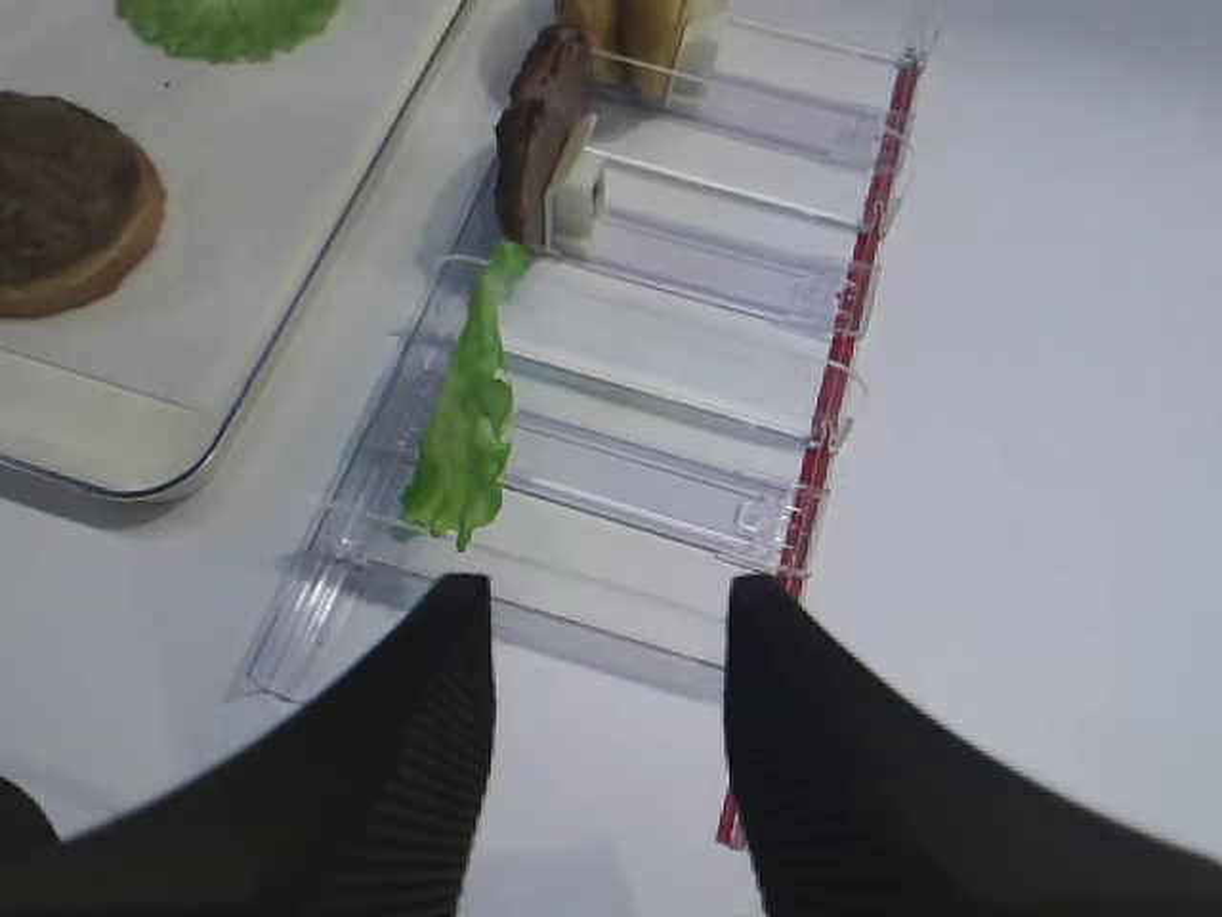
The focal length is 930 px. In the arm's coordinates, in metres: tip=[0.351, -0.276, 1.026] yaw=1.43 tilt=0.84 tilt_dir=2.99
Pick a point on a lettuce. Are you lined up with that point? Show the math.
Lettuce: at (463, 430)
Spot straight below the gripper: (594, 790)
Gap right in the picture ≈ -0.045 m
Gap up in the picture ≈ 0.102 m
Picture right, in the arm's axes = (cos(yaw), sin(yaw)) = (cos(1.43), sin(1.43)) = (0.140, 0.990)
Picture up, in the arm's axes = (-sin(yaw), cos(yaw)) = (-0.990, 0.140)
Move = gap right × picture right + gap up × picture up = -0.045 × (0.140, 0.990) + 0.102 × (-0.990, 0.140) = (-0.107, -0.030) m
Goal = tip + move = (0.351, -0.276) + (-0.107, -0.030) = (0.244, -0.306) m
Length of the move = √((-0.107)² + (-0.030)²) = 0.111 m
Lined up (within 0.02 m)? 0.111 ≥ 0.02, so no
